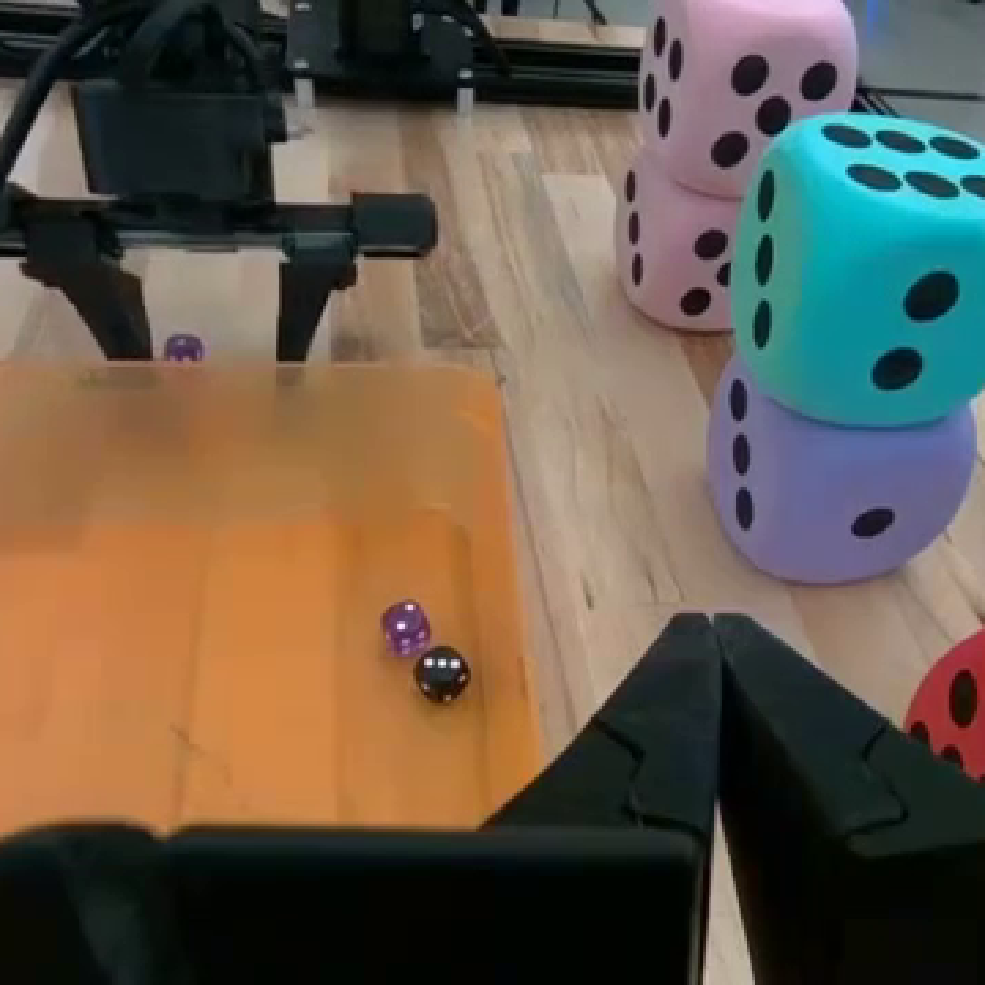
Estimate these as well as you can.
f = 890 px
### The teal cube at pixel 887,264 — how far ahead of the fingertips along the approach axis in cm? Answer in JSON.
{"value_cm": 17.4}

### The purple cube at pixel 833,488 — how far ahead of the fingertips along the approach axis in cm? Answer in JSON.
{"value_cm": 20.7}

### The black die at pixel 441,674 — how far ahead of the fingertips along the approach axis in cm? Answer in JSON.
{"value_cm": 16.0}

### The tiny purple die at pixel 403,627 — how far ahead of the fingertips along the approach axis in cm? Answer in JSON.
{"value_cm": 17.8}

